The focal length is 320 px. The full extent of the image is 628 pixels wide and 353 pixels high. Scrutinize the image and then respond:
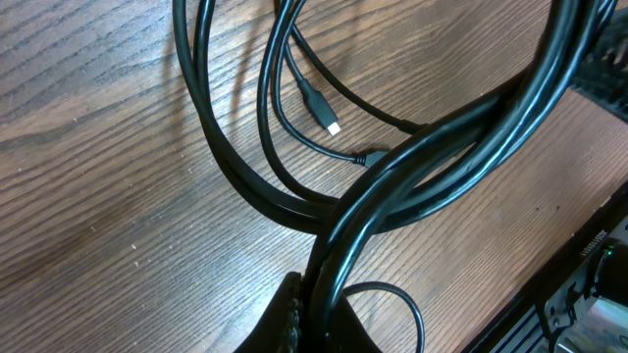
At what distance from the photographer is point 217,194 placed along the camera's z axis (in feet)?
0.646

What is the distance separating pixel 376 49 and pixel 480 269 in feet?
0.779

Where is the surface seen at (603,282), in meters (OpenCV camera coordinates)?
(0.304, 0.111, 0.332)

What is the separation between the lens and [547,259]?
1.187 feet

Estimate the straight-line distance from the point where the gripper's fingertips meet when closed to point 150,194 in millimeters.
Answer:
128

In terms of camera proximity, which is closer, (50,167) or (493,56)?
(50,167)

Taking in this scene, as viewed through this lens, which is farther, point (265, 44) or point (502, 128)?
point (265, 44)

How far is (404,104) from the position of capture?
24.2 cm

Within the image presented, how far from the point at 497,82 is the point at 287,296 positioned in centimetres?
28.7

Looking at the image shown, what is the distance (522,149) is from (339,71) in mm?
213

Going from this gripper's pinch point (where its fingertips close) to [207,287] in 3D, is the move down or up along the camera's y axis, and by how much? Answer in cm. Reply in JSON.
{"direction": "down", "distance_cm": 3.8}

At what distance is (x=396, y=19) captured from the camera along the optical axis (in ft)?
0.744

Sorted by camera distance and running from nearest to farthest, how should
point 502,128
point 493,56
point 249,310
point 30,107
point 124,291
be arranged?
1. point 502,128
2. point 30,107
3. point 124,291
4. point 249,310
5. point 493,56

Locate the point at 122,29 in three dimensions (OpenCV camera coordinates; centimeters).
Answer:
(-9.9, -7.5, 16.2)

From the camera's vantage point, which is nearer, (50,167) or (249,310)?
(50,167)

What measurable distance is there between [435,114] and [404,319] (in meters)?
0.181

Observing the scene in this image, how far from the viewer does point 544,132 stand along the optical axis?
319 millimetres

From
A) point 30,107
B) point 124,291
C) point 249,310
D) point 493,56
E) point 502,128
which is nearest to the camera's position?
point 502,128

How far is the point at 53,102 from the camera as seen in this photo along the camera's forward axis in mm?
156

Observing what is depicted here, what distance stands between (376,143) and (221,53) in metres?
0.123

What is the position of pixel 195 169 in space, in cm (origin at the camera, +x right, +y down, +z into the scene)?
(-7.1, -0.5, 18.9)

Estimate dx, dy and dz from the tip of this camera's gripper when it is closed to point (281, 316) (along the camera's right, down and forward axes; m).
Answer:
(-0.006, -0.005, -0.029)

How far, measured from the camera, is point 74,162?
0.536 feet

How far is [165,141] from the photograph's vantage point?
0.179 m

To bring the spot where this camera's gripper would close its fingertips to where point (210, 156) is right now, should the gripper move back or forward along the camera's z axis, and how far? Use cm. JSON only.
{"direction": "forward", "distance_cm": 9.6}

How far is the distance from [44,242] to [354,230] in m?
0.177

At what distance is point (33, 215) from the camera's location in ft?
0.526
